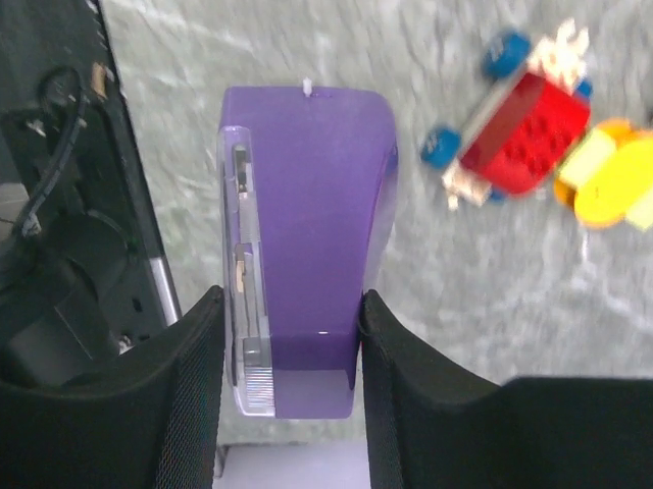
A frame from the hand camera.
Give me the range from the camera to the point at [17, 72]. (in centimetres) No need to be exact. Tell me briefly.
27 cm or so.

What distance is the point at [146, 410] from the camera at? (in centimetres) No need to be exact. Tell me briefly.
Depth: 7 cm.

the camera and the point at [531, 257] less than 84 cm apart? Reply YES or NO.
YES

